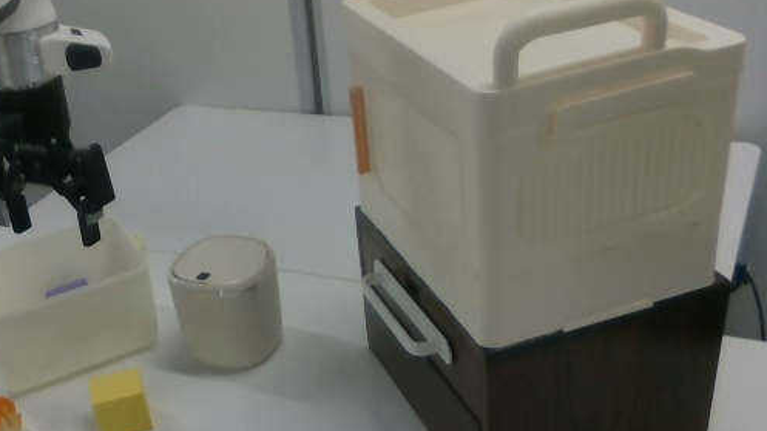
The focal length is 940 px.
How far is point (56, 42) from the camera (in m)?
0.852
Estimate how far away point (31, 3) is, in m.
0.832
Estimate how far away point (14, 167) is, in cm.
92.7
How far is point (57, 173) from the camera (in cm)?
91.7
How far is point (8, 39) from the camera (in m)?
0.830
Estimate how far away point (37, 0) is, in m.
0.837
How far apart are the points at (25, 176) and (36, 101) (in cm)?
9.6
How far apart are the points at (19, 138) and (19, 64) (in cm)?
7.2
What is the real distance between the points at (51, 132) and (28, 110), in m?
0.030
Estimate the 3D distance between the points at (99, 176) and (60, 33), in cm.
13.6
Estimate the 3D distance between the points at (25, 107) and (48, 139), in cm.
4.1
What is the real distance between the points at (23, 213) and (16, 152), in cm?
8.2
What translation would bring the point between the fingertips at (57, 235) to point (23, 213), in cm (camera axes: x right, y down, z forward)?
-3.9, -2.4, 1.3
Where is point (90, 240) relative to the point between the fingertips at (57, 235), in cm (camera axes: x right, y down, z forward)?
4.0, 0.8, -3.0
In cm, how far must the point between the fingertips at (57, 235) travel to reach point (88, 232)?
5.2
